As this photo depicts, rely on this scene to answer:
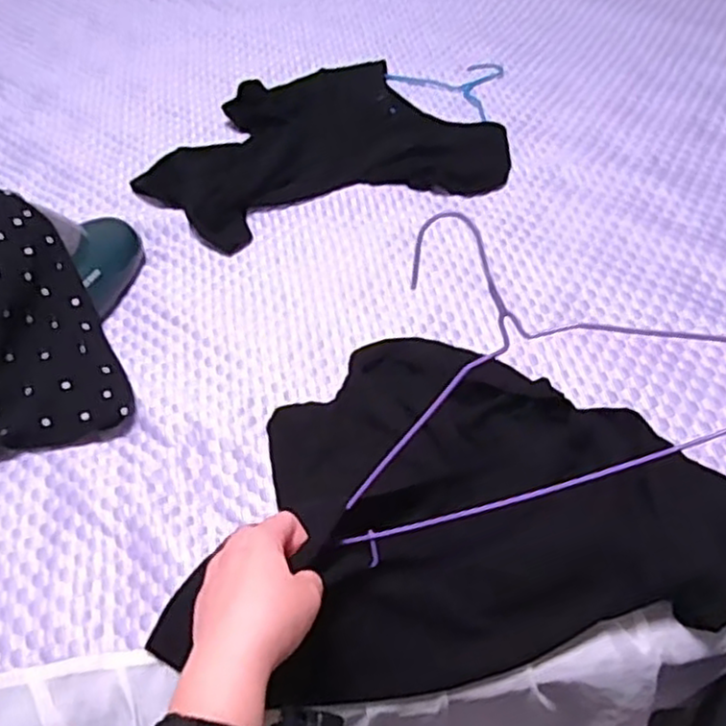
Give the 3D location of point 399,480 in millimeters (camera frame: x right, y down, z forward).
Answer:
(31, 101, 599)

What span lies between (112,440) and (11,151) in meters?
0.580

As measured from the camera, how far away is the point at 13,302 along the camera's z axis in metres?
0.688

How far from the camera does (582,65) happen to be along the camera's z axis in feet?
3.675

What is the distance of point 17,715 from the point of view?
1.764ft

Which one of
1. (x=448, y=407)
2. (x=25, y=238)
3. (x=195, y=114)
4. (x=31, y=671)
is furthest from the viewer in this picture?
(x=195, y=114)

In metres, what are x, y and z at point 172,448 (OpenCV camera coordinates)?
(-0.183, 0.083, 0.670)

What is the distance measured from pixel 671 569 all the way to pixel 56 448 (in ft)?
1.856

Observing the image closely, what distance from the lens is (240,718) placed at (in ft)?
1.162

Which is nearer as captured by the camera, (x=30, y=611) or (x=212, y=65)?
(x=30, y=611)

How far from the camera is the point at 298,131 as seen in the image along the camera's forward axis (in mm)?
989

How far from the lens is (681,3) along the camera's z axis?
124.6cm

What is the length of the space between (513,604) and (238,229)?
551 mm

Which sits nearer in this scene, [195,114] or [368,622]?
[368,622]

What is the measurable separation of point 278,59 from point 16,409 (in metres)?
0.777

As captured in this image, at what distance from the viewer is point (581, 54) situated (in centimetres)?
114.6

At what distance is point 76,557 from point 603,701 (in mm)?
461

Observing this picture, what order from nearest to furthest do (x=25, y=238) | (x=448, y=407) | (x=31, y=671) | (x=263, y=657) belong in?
(x=263, y=657)
(x=31, y=671)
(x=448, y=407)
(x=25, y=238)

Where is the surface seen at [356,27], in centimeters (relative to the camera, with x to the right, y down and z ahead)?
(-1.1, -60.6, 125.8)

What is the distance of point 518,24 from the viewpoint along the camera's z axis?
1236 millimetres

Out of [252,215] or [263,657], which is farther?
[252,215]

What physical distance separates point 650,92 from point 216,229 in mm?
691

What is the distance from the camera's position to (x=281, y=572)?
16.68 inches
